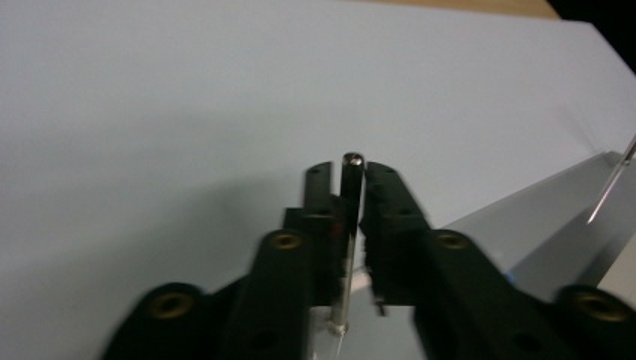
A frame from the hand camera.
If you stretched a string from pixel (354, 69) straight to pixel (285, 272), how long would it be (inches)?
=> The distance is about 6.6 inches.
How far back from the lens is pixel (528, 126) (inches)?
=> Depth: 10.1 inches.
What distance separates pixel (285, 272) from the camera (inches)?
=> About 2.4 inches.
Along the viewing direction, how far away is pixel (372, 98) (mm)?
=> Approximately 196 millimetres.
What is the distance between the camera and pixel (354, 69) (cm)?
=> 20.2 centimetres.
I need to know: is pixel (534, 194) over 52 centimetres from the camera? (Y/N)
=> N.
